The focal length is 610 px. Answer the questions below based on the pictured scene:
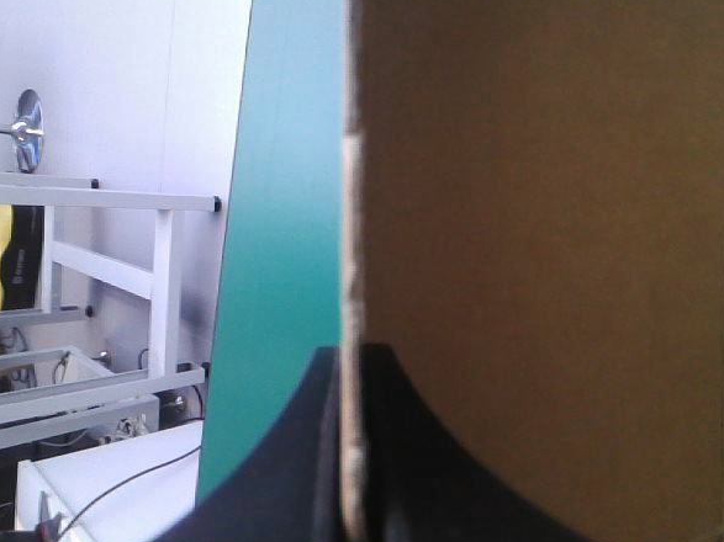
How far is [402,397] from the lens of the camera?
0.313ft

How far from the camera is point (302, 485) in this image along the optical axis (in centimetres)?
7.3

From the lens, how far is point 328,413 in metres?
0.091

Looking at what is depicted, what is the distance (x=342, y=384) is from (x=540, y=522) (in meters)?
0.042

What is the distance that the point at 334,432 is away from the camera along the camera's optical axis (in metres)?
0.087

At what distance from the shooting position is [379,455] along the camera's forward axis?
0.082 m

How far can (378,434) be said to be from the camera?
0.284ft

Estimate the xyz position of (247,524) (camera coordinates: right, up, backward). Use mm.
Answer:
(-12, -26, -65)

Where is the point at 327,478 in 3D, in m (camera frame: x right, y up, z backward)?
(-0.004, -0.025, -0.076)

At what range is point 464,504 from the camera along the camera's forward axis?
0.069 metres

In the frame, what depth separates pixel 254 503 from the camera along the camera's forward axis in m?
0.070

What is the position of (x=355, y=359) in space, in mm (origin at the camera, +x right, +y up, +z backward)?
(-1, -16, -110)

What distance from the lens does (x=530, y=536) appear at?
0.062 m

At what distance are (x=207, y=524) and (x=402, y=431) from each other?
0.099 ft
